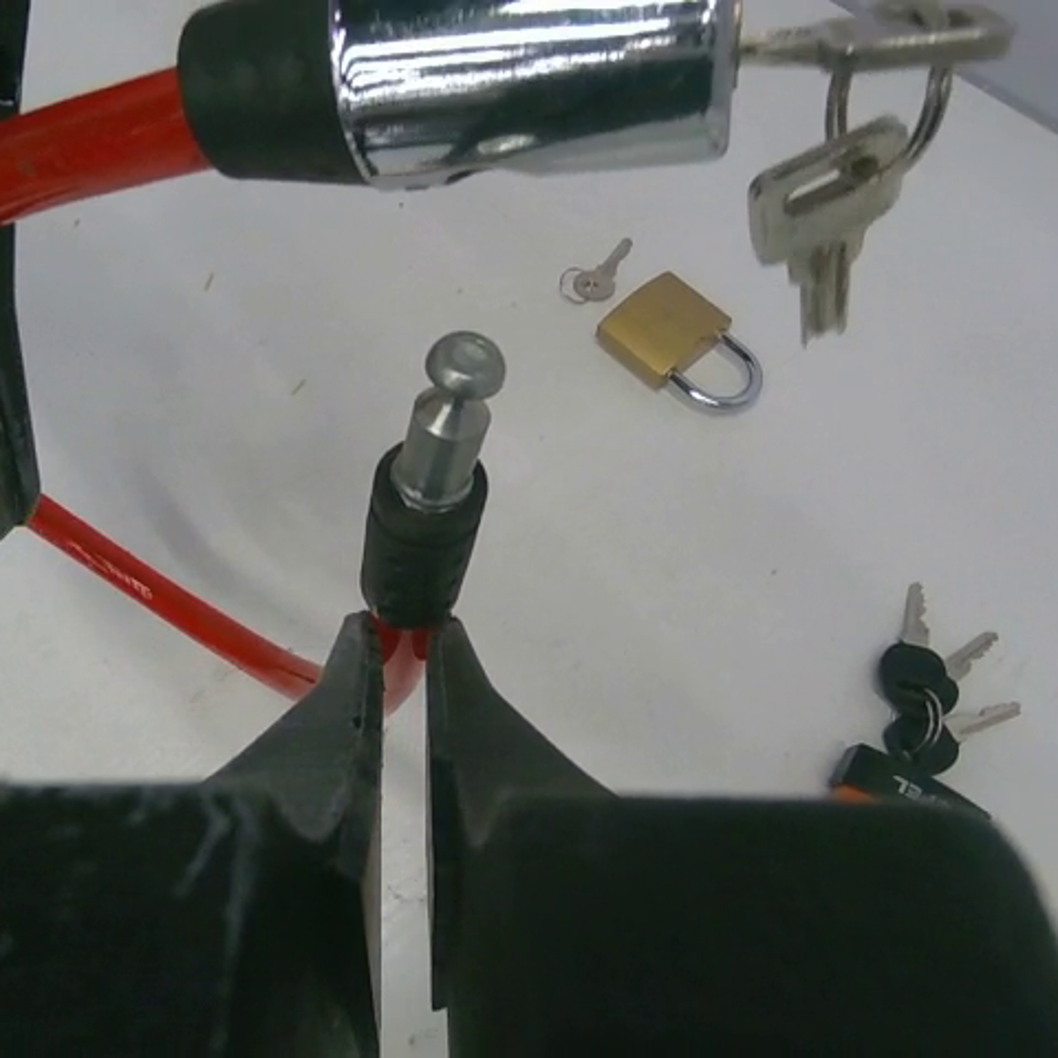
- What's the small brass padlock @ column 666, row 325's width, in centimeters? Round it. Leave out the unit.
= 5
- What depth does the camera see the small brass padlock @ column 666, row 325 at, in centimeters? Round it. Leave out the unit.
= 38
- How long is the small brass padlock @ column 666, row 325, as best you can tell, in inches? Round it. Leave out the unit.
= 3
